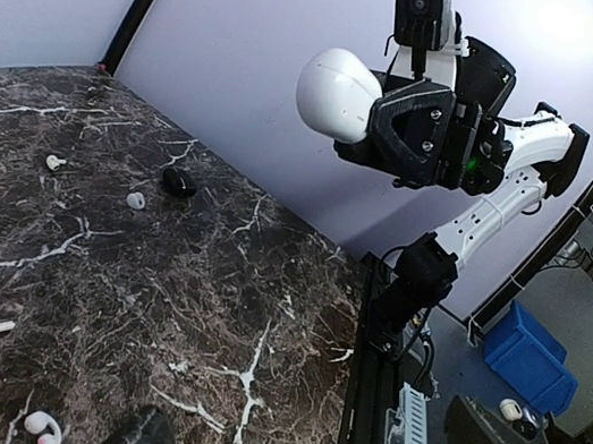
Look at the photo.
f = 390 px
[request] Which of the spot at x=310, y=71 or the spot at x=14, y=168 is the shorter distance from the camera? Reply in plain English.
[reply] When the spot at x=310, y=71 and the spot at x=14, y=168 are compared by distance to the camera, the closer is the spot at x=310, y=71.
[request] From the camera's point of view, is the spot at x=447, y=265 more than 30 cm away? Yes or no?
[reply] yes
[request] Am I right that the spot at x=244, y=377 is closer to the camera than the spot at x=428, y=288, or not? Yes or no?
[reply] yes
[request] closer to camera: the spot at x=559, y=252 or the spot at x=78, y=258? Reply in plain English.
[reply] Of the spot at x=78, y=258 and the spot at x=559, y=252, the one nearer the lens is the spot at x=78, y=258.
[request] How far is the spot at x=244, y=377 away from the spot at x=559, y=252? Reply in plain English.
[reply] The estimated distance from the spot at x=559, y=252 to the spot at x=244, y=377 is 69.2 cm.
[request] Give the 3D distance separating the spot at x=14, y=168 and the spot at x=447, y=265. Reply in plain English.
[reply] The Euclidean distance from the spot at x=14, y=168 to the spot at x=447, y=265 measures 55.9 cm.
